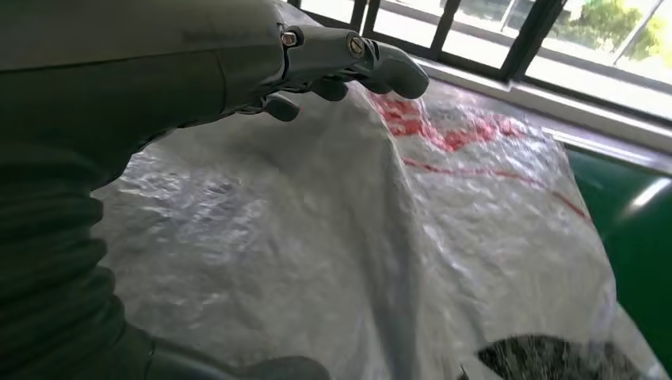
How long would a straight line from the spot at pixel (x=497, y=63) to the spot at pixel (x=597, y=95) be (m)? Leave out the unit.
Answer:
0.61
Give the depth of the spot at pixel (x=597, y=95) relative to the camera. Report lengths in m. Leave out the unit.
Answer:
2.03
Estimate how far from the lens the spot at pixel (x=649, y=108) is. Report lengths in m. Leave out the unit.
Answer:
1.99
Could you tell me how far apart the spot at pixel (x=649, y=108) and the spot at pixel (x=612, y=75) really are (m)? Leave out the unit.
Answer:
0.30
Report the depth value at the spot at pixel (x=497, y=63). Report lengths in m. Leave out the unit.
Answer:
2.08
Roughly how far is the spot at pixel (x=651, y=97) from the spot at pixel (x=609, y=35) in the actual scene (m)? Leave out the unit.
Answer:
0.46
Could you estimate how far the spot at pixel (x=609, y=35) is from the camera (m)? Leave out the unit.
Answer:
1.85
